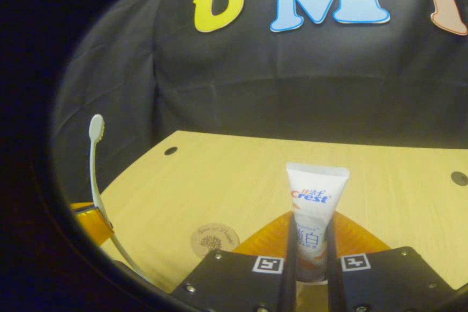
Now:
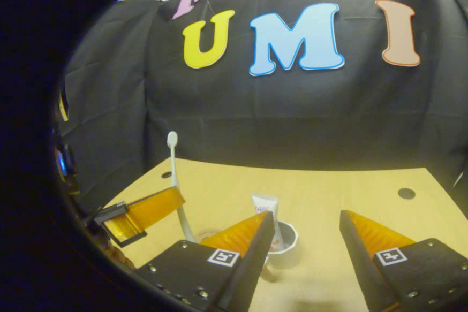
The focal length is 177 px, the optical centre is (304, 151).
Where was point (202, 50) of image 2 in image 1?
[214, 13]
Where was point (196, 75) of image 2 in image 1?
[207, 39]
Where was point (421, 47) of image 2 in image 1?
[466, 20]
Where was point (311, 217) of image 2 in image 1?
[355, 207]
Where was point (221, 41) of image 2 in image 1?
[237, 2]
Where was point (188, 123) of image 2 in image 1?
[199, 91]
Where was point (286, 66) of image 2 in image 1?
[317, 19]
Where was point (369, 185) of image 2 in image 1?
[419, 166]
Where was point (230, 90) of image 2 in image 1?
[247, 49]
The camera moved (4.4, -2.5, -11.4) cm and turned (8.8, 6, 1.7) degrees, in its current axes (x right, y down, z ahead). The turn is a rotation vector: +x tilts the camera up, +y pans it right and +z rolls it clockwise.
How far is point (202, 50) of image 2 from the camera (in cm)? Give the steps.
Match in image 1: (214, 13)
Lens distortion: too large to triangulate
Estimated depth ≈ 56.0 cm
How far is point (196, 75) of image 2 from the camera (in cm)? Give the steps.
Match in image 1: (207, 39)
Lens distortion: too large to triangulate
Estimated depth ≈ 61.0 cm
